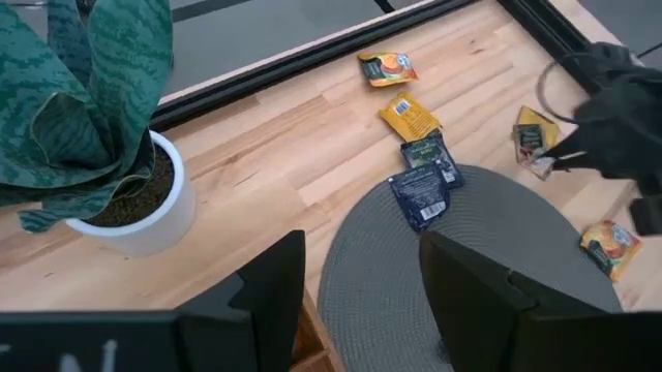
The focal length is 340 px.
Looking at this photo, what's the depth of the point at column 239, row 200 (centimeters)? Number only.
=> 35.5
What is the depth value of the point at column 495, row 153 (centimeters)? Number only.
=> 46.0
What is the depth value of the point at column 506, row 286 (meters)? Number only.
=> 0.068
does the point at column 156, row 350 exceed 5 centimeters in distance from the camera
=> No
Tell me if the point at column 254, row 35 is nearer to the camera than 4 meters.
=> Yes
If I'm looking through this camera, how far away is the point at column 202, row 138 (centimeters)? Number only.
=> 37.2
